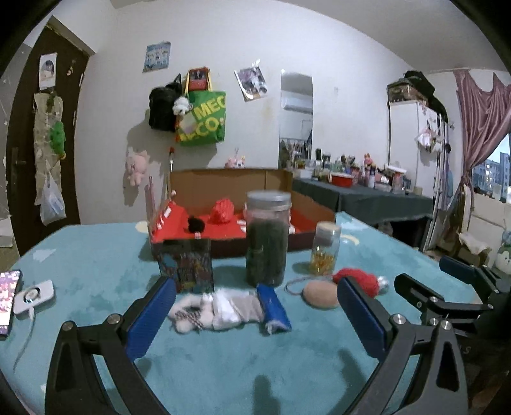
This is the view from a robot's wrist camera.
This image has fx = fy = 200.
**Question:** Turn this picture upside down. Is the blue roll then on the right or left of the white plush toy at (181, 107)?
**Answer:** left

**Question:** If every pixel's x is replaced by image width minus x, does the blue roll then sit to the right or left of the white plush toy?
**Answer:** left

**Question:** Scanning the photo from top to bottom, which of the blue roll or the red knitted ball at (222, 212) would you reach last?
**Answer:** the blue roll

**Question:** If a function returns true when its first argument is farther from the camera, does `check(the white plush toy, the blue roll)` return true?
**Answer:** yes

